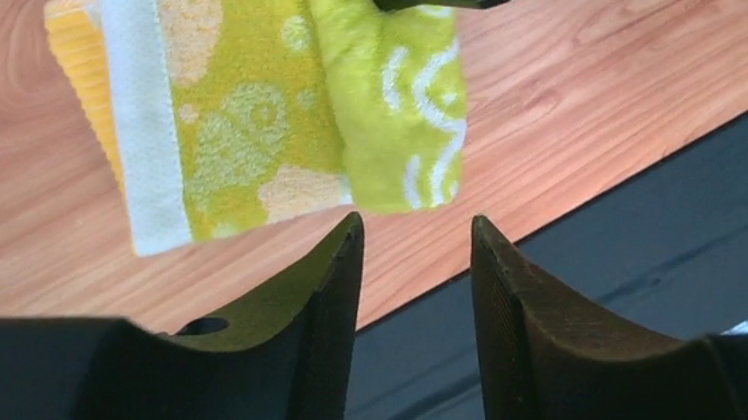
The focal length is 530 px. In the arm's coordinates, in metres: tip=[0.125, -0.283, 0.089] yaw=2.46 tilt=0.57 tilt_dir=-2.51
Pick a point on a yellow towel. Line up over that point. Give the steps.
Yellow towel: pixel (251, 93)
Where the gripper would land: (398, 182)
Offset right in the picture ≈ -0.051 m
Offset up in the picture ≈ 0.029 m
Picture right, in the arm's axes = (cos(yaw), sin(yaw)) = (cos(2.46), sin(2.46)) = (-0.777, 0.630)
Picture up, in the arm's axes = (-sin(yaw), cos(yaw)) = (-0.630, -0.777)
Move = offset right × picture right + offset up × picture up = -0.051 × (-0.777, 0.630) + 0.029 × (-0.630, -0.777) = (0.021, -0.055) m
Target = tip + move = (0.125, -0.283) + (0.021, -0.055) = (0.146, -0.338) m
Distance to move = √(0.021² + (-0.055)²) = 0.059 m
Already lined up (within 0.02 m)? 0.059 ≥ 0.02, so no
